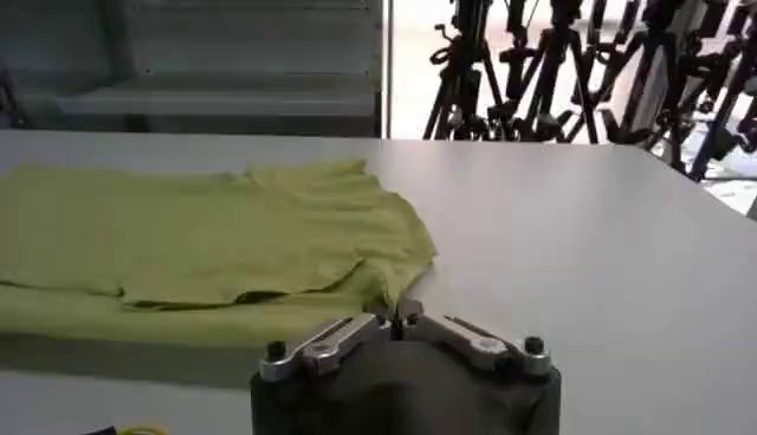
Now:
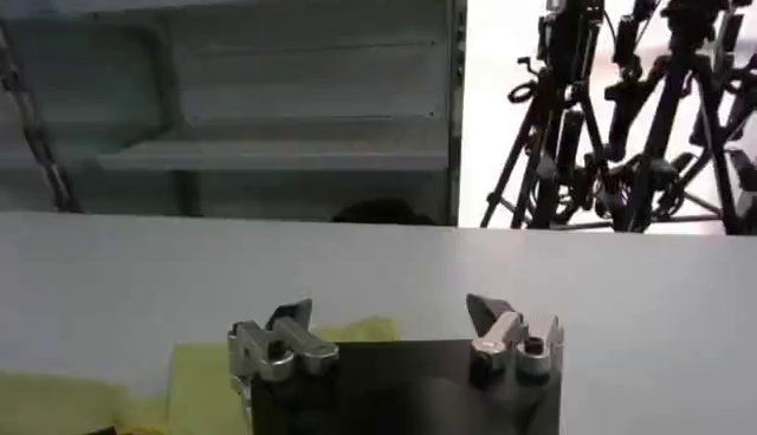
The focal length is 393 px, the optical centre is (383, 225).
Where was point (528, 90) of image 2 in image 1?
[445, 53]
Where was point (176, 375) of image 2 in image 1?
[180, 200]
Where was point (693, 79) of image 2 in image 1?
[568, 49]
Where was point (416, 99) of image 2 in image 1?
[353, 59]
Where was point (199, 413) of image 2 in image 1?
[197, 212]
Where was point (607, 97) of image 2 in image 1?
[501, 60]
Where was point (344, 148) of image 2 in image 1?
[288, 98]
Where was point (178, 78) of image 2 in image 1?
[128, 30]
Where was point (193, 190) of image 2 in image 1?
hidden
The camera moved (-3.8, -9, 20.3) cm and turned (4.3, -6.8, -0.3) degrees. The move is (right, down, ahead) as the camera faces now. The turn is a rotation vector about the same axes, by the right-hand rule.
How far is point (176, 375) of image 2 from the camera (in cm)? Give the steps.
In image 1: (180, 200)
Lens distortion: small
Corrected for the turn = (180, 200) rotated by (-4.3, 6.8, 0.3) degrees = (236, 229)
Disparity in y = 229 - 375 = -146 px
Pixels from centre = 229 - 225 = 4 px
Depth = (focal length * move down - pixels from centre * move ahead) / disparity = (393 * (-9) - 4 * 20.3) / (-146) = (-3537 - 81.2) / (-146) = -3618.2 / (-146) = 24.8 cm
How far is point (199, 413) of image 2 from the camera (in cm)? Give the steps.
In image 1: (197, 212)
Lens distortion: small
Corrected for the turn = (197, 212) rotated by (-4.3, 6.8, 0.3) degrees = (251, 241)
Disparity in y = 241 - 413 = -172 px
Pixels from centre = 241 - 225 = 16 px
Depth = (focal length * move down - pixels from centre * move ahead) / disparity = (393 * (-9) - 16 * 20.3) / (-172) = (-3537 - 324.8) / (-172) = -3861.8 / (-172) = 22.5 cm
